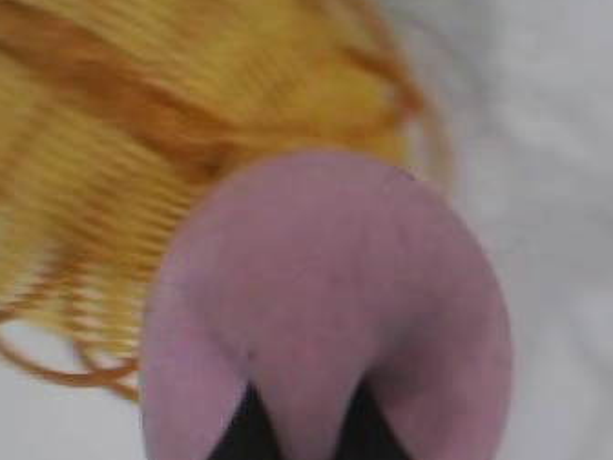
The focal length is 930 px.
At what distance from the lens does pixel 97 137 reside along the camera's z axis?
23.1 cm

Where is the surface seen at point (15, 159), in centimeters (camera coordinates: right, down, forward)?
(-7.2, -1.7, 23.2)

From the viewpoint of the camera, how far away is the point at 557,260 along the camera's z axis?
0.819ft

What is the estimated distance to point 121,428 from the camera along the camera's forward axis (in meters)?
0.266

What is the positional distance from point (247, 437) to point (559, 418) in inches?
6.97

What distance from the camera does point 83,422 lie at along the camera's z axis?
0.876ft

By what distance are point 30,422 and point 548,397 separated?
145 mm

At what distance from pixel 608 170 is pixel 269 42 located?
0.096 meters

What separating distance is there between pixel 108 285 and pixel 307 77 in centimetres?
7.3

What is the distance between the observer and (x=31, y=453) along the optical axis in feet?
0.886

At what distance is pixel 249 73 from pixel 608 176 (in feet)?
0.322

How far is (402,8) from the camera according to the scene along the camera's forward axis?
0.233m

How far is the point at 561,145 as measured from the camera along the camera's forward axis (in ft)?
0.797

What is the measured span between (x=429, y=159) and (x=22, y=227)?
10.5 centimetres

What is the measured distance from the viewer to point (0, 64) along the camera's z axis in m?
0.230

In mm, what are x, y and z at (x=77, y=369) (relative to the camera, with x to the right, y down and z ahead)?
(-63, 39, 261)

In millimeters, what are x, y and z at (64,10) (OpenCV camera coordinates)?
(-58, -53, 224)

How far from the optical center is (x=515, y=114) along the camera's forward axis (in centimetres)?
24.2
